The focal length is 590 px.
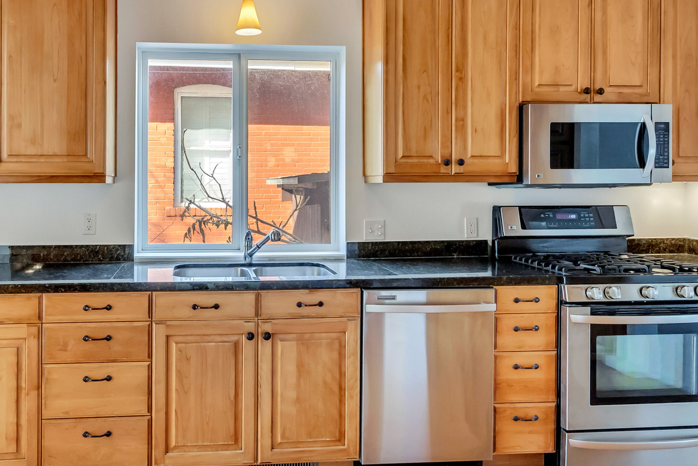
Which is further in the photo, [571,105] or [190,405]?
[571,105]

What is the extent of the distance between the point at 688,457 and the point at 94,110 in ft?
10.1

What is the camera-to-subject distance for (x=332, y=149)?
3210 mm

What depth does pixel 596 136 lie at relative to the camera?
10.2ft

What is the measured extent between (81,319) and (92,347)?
12cm

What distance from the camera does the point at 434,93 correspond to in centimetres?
291

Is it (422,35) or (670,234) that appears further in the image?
(670,234)

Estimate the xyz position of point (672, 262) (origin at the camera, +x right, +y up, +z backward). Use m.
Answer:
(1.56, -0.13, -3.30)

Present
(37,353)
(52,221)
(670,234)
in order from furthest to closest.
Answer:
(670,234), (52,221), (37,353)

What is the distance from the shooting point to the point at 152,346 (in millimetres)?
2410

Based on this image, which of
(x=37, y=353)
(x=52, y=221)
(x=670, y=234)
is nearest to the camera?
(x=37, y=353)

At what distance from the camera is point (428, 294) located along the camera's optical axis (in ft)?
8.85

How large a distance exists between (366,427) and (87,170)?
5.46ft

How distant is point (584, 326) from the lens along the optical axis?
2855 millimetres

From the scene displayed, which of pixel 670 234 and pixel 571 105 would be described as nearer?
pixel 571 105

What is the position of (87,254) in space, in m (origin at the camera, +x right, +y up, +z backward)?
(-1.33, -0.11, -2.85)

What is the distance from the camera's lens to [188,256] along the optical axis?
3005mm

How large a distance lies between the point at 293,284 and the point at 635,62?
2.04 metres

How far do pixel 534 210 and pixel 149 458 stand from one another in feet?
7.62

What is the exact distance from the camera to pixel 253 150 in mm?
3101

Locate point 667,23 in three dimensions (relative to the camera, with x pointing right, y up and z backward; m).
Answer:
(1.54, 1.05, -3.17)

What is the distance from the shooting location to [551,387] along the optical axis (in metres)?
2.90

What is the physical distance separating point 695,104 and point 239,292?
247cm
